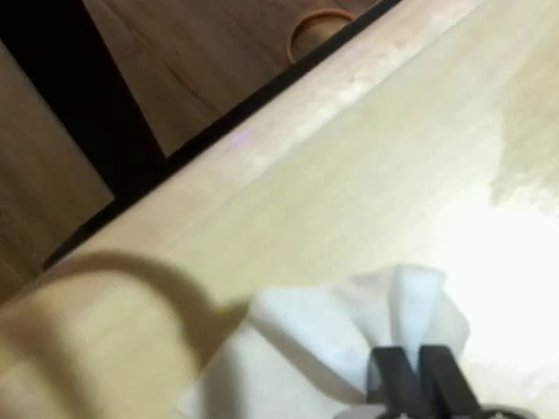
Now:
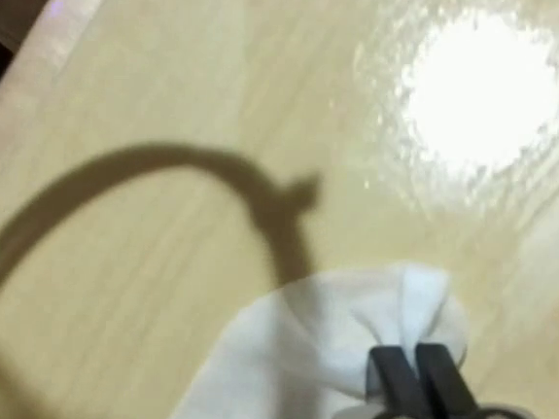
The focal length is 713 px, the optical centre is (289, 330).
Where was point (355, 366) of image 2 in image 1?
moved
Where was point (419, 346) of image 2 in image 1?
moved
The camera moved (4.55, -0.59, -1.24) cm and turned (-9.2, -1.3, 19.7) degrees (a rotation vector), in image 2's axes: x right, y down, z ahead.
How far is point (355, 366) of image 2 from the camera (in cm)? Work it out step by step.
Match in image 1: it moved, so can't triangulate
Depth by eye ≈ 17.3 cm
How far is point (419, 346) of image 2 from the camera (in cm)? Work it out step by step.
Match in image 1: it moved, so can't triangulate
Depth by eye ≈ 16.8 cm
